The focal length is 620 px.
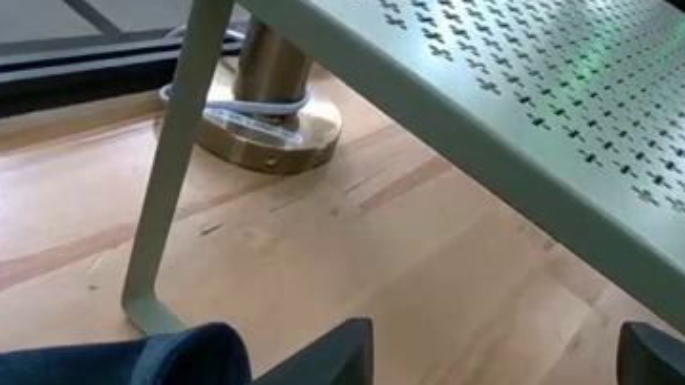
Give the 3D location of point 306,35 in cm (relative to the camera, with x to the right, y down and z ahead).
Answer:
(-0.9, -4.1, 16.9)

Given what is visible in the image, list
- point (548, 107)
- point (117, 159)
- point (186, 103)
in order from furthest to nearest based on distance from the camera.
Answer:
point (117, 159) → point (186, 103) → point (548, 107)

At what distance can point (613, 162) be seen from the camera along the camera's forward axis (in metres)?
0.154

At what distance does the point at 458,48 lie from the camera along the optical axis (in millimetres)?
176

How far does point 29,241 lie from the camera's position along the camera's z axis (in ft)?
0.910

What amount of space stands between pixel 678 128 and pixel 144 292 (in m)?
0.210

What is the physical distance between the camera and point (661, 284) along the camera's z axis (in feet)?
0.414

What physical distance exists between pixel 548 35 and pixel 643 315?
0.240 metres

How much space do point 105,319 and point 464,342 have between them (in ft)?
0.538

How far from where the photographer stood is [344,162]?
1.311 feet

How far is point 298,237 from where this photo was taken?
0.333m

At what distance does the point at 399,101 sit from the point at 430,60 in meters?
0.016

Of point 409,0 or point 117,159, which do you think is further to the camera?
point 117,159

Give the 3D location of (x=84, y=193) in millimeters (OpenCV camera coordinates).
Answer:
(-117, 2, 309)

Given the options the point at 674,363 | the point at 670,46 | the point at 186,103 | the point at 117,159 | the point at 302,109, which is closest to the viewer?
the point at 674,363

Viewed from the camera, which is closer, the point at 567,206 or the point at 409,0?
the point at 567,206

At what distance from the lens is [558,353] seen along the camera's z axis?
1.044 ft

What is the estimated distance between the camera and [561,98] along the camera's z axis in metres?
0.178

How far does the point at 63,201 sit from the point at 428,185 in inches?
8.33

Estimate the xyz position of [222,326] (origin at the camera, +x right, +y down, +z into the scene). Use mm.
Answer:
(-36, 42, 196)

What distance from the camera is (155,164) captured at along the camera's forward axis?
0.734ft

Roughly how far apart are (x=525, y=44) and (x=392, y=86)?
66 mm

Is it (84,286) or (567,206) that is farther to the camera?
(84,286)
